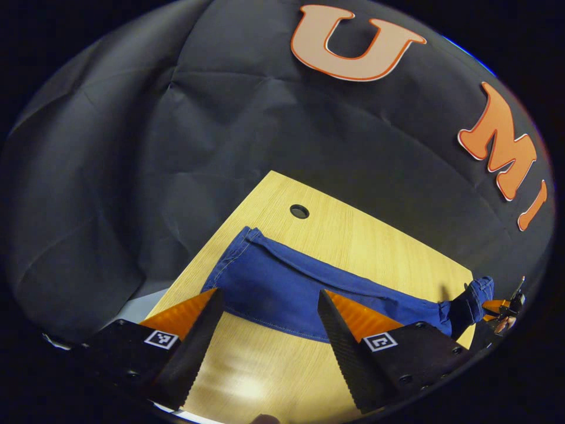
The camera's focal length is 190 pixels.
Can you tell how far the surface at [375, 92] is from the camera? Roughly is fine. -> 12 inches
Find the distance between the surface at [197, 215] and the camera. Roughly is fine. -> 25 inches
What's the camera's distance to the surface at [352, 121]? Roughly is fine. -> 15 inches
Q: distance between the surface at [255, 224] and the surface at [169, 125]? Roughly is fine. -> 16 inches
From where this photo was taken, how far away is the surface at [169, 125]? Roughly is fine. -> 16 inches
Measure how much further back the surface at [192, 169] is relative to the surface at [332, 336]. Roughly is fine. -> 17 inches
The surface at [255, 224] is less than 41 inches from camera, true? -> yep
